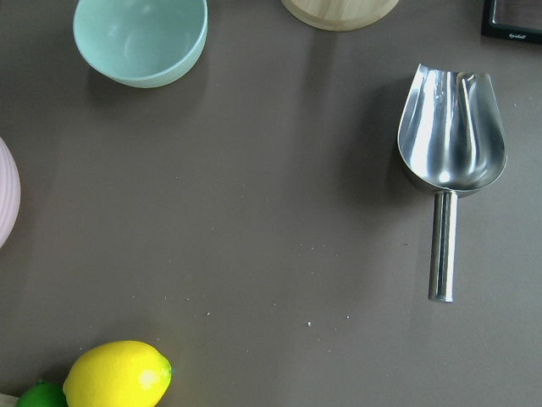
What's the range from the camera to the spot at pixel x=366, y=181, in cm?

About 39.7 cm.

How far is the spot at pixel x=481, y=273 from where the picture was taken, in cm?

About 37.4 cm.

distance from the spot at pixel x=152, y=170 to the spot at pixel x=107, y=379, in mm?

About 202 mm.

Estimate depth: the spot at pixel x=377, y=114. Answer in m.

About 0.410 m.

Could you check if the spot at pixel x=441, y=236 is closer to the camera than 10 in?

No.

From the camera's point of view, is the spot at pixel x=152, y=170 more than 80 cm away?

No.

